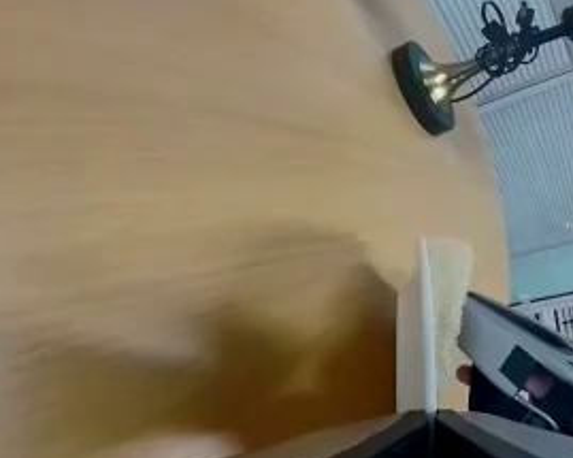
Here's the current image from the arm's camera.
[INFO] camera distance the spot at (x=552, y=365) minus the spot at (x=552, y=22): -20 inches.
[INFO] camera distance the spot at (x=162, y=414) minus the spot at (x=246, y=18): -4 inches.
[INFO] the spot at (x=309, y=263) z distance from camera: 8 inches.
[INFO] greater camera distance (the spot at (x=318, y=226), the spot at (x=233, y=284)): The spot at (x=318, y=226).
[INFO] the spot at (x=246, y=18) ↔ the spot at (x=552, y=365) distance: 11 inches.
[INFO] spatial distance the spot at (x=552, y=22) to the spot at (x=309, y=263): 40 inches.
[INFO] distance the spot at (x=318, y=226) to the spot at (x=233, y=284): 3 inches.
